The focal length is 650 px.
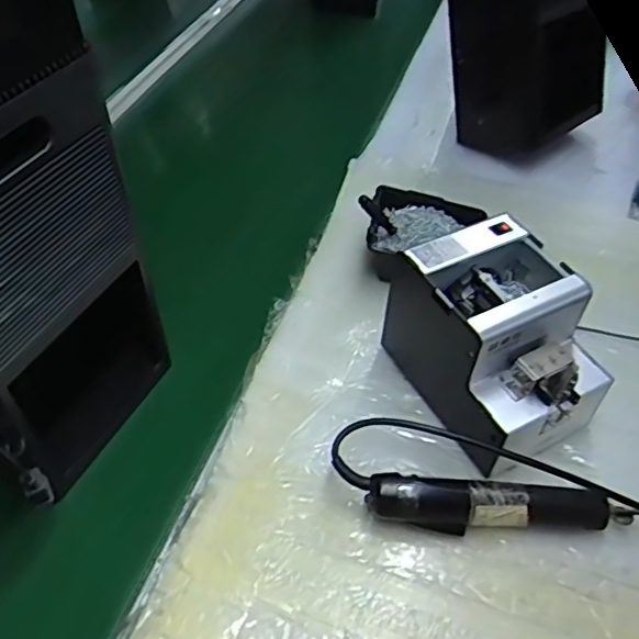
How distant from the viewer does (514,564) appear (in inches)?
21.46

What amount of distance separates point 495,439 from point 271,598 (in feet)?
0.739

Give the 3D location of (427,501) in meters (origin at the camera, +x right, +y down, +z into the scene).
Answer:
(0.090, 0.151, 0.542)

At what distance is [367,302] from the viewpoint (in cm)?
75.0

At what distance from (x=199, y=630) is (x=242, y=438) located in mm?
172

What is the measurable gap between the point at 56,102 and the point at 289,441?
351 mm

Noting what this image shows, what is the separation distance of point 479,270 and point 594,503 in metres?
0.224

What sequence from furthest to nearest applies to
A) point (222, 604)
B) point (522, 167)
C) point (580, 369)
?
point (522, 167)
point (580, 369)
point (222, 604)

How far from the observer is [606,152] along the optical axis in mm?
927

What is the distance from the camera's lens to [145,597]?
0.526 m

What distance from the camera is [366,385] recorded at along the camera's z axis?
671 mm

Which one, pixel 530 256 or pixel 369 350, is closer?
pixel 530 256

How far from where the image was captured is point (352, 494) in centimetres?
58.0

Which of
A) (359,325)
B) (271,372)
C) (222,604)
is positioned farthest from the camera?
(359,325)

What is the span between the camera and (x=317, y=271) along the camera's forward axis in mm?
771

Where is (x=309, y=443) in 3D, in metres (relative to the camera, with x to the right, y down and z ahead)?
(-0.010, 0.117, 0.615)

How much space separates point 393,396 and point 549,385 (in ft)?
0.526

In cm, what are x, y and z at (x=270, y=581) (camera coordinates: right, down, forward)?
(-4.0, 21.2, 52.7)

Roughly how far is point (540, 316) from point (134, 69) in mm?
1461

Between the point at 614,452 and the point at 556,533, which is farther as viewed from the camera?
the point at 614,452

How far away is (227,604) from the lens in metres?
0.514

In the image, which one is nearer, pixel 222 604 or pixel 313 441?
pixel 222 604

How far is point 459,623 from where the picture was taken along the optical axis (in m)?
0.510
